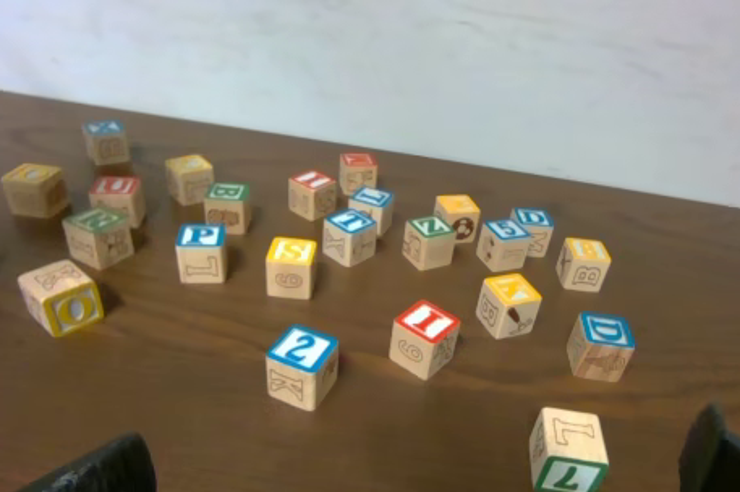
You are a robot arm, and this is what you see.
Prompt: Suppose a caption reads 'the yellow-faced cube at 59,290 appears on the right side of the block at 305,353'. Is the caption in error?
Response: yes

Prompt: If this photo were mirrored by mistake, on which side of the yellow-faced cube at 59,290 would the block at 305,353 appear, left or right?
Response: left

